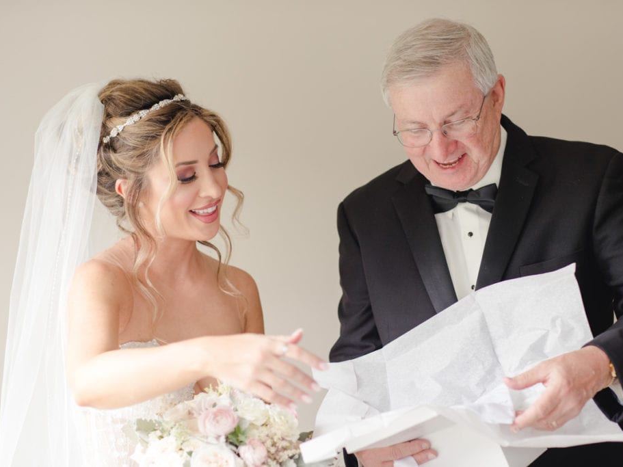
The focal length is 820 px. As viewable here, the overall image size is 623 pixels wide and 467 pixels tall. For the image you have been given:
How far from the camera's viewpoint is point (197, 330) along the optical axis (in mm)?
2695

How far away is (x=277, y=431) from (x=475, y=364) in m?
0.54

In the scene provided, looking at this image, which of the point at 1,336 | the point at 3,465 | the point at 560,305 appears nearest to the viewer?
the point at 560,305

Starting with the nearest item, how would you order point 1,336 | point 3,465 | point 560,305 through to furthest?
point 560,305 < point 3,465 < point 1,336

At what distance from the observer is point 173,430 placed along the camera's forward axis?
206 centimetres

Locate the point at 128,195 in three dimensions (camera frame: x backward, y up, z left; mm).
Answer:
(-2609, 121, 579)

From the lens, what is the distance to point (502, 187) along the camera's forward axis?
2509 millimetres

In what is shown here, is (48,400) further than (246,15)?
No

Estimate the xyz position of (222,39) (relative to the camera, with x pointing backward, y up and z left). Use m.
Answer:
(-3.73, 0.88, 0.40)

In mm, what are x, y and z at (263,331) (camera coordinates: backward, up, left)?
(-2920, -350, 170)

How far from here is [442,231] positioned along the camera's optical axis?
8.65 feet

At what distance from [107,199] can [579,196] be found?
4.87 ft

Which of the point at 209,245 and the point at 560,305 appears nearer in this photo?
the point at 560,305

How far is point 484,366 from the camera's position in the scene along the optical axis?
82.7 inches

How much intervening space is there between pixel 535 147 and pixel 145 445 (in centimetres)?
150

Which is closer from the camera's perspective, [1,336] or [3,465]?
[3,465]

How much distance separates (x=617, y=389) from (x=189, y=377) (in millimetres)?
1065

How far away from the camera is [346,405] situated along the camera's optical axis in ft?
7.06

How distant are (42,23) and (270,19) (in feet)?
3.30

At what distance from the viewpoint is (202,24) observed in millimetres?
3715

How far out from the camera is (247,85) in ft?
12.3

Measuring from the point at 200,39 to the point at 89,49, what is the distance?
490 mm

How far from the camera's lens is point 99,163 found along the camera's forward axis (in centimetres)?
264
